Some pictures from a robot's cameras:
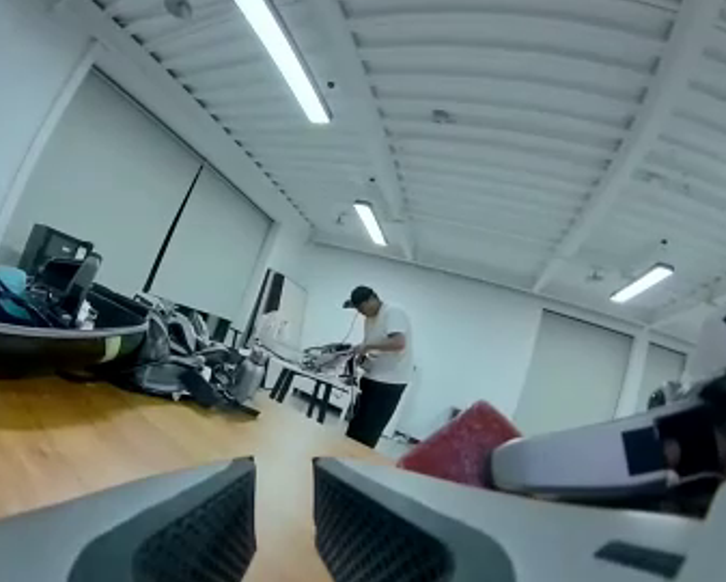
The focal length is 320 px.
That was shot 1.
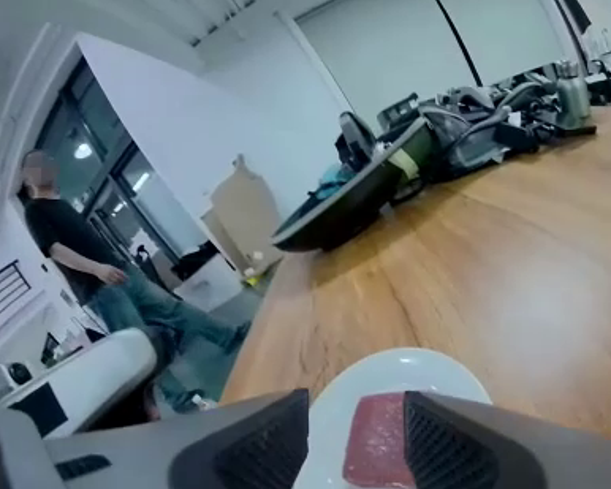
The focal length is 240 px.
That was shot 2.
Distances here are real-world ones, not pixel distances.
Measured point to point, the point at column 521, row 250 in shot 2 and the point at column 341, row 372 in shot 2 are 0.23 m apart.
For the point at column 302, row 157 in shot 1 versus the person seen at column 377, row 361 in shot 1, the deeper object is the point at column 302, row 157 in shot 1.
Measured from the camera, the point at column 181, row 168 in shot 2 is 3.15 m away.
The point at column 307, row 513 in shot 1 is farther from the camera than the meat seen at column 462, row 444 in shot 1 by 0.22 m.
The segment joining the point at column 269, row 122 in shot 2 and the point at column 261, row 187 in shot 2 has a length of 0.79 m.
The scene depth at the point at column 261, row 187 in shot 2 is 3.06 m.
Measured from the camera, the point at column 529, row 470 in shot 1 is 0.13 m away.
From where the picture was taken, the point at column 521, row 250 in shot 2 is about 0.19 m away.
